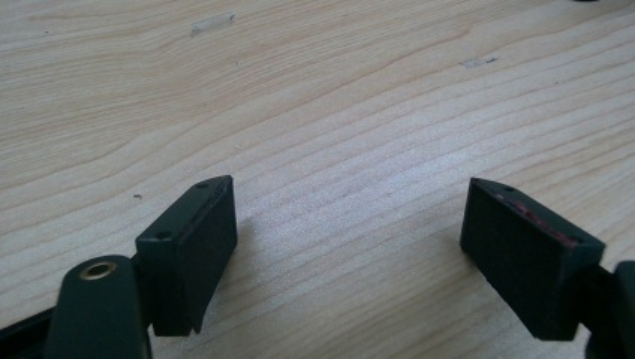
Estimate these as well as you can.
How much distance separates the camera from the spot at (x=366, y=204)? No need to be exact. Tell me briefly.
Somewhere near 5 inches.

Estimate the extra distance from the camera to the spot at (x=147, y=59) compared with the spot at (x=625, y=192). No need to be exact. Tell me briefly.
Estimated 1 inch.

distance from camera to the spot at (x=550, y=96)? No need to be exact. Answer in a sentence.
I'd estimate 5 inches.

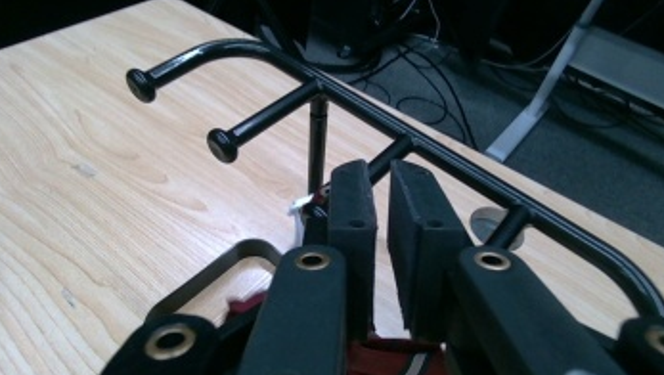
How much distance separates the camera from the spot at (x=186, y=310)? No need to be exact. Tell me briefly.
Somewhere near 11 inches.

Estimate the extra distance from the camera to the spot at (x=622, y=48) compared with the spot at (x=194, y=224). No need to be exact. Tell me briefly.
Estimated 37 inches.

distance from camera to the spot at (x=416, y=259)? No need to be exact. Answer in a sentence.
I'd estimate 3 inches.

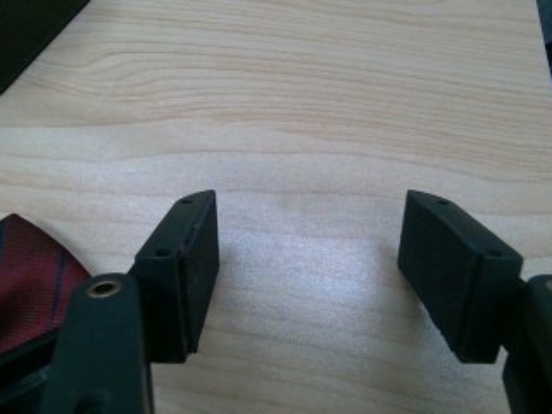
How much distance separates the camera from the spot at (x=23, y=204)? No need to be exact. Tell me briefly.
Somewhere near 5 inches.

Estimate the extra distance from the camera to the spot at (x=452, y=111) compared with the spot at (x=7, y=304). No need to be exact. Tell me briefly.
Estimated 2 inches.

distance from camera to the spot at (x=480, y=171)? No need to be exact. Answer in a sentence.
I'd estimate 5 inches.

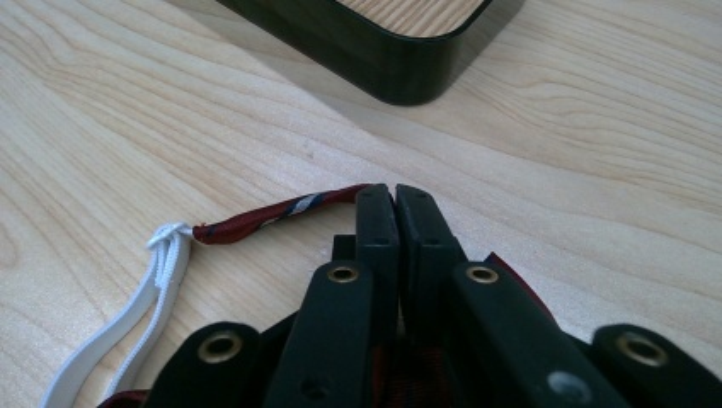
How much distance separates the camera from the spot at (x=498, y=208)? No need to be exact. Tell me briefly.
Somewhere near 5 inches.

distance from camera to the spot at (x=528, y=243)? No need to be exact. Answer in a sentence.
I'd estimate 4 inches.

